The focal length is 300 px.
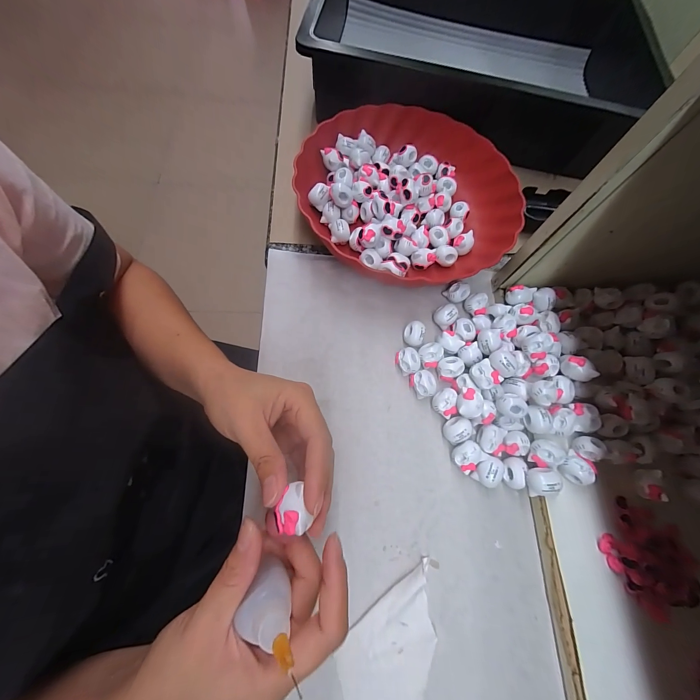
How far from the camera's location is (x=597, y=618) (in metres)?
0.23

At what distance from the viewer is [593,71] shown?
0.49m

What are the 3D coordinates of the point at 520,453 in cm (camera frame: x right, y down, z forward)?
(15.1, 9.2, 26.5)

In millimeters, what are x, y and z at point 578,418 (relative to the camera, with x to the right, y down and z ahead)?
(200, 60, 262)

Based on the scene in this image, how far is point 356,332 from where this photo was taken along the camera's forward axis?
12.23 inches

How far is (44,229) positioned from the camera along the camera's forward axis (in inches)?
7.47

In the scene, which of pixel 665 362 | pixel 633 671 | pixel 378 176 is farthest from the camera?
pixel 378 176

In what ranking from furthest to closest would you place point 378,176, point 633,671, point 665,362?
point 378,176, point 665,362, point 633,671

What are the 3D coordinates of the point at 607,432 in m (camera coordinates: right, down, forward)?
(0.228, 0.073, 0.264)

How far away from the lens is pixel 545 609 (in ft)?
0.78

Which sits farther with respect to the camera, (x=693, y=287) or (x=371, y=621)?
(x=693, y=287)

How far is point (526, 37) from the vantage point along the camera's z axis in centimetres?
46.6

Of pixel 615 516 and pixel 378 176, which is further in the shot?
pixel 378 176

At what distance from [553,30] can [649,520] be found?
2.181 ft

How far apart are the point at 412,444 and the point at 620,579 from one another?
0.608 ft

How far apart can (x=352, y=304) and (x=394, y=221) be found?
0.10 metres

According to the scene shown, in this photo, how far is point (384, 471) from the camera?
26.5 centimetres

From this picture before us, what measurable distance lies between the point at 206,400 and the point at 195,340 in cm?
7.0

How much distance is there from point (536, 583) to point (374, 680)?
145mm

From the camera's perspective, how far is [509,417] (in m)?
0.27

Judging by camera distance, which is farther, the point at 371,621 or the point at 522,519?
the point at 522,519

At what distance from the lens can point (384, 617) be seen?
224 mm

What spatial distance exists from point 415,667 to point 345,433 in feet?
0.56
